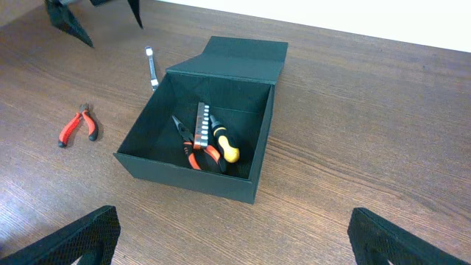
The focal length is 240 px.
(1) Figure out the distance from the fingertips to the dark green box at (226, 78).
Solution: 34.2 cm
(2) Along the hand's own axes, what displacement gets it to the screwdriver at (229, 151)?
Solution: left by 0.7 cm, down by 11.8 cm, forward by 26.6 cm
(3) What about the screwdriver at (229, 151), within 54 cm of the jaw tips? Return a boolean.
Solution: true
